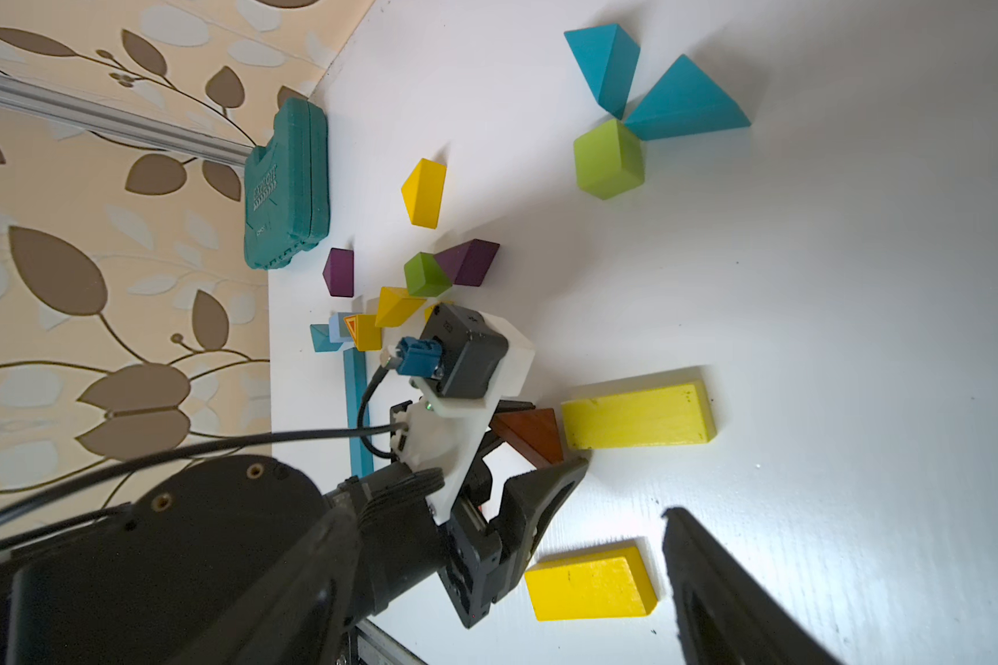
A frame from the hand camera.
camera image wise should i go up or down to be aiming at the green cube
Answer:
up
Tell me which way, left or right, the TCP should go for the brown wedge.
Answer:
right
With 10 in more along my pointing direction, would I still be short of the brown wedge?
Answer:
no
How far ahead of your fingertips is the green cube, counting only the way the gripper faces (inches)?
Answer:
6.8 in
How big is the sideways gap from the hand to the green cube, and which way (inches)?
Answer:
right 2.3 in
